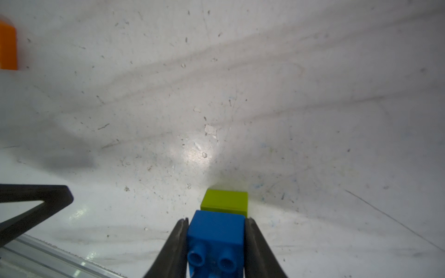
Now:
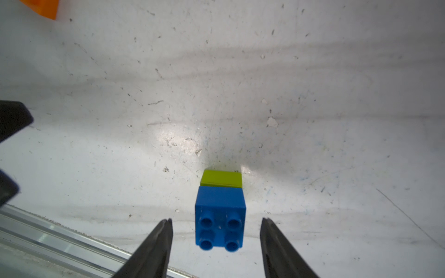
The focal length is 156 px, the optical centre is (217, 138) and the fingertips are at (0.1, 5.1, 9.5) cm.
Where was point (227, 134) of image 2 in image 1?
[170, 148]
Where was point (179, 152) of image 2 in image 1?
[133, 170]
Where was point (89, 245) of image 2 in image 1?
[82, 266]
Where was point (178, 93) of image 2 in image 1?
[119, 115]
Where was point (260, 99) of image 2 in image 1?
[192, 108]
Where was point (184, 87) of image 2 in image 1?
[123, 108]
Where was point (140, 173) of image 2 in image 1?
[106, 194]
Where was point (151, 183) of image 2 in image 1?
[117, 203]
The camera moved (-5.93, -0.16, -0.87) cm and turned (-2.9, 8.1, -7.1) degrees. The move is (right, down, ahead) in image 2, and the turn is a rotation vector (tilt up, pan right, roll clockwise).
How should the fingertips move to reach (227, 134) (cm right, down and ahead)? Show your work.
Same point in image 1: (170, 148)
Lens distortion: small
With the camera's turn undone = (170, 148) rotated by (2.9, -8.1, 7.1) degrees = (144, 133)
Parallax in x = 144 - 227 = -83 px
Pixels from centre = 144 - 217 = -73 px
Depth = (focal length · move right - pixels from centre · move ahead) / parallax = (156 · (-5.93) - (-73) · (-0.87)) / (-83) = (-925.08 - 63.51) / (-83) = -988.59 / (-83) = 11.9 cm
Right of the camera = (x - centre x) · depth / focal length = (227 - 217) · 11.9 / 156 = 0.8 cm
Down from the camera = (y - centre y) · depth / focal length = (134 - 138) · 11.9 / 156 = -0.3 cm
Offset = (right, down, depth) - fingertips = (0.8, -0.3, 11.9) - (0.1, 5.1, 9.5) = (0.7, -5.4, 2.4) cm
Is that point where the fingertips would close? no
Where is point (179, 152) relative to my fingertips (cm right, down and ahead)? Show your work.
Same point in image 1: (133, 170)
Lens distortion: small
With the camera's turn undone = (133, 170) rotated by (2.9, -8.1, 7.1) degrees = (100, 152)
Parallax in x = 100 - 179 = -79 px
Pixels from centre = 100 - 217 = -117 px
Depth = (focal length · move right - pixels from centre · move ahead) / parallax = (156 · (-5.93) - (-117) · (-0.87)) / (-79) = (-925.08 - 101.79) / (-79) = -1026.87 / (-79) = 13.0 cm
Right of the camera ≈ -3.2 cm
Down from the camera ≈ 1.0 cm
Offset = (right, down, depth) - fingertips = (-3.2, 1.0, 13.0) - (0.1, 5.1, 9.5) = (-3.3, -4.1, 3.5) cm
Is that point where the fingertips would close? no
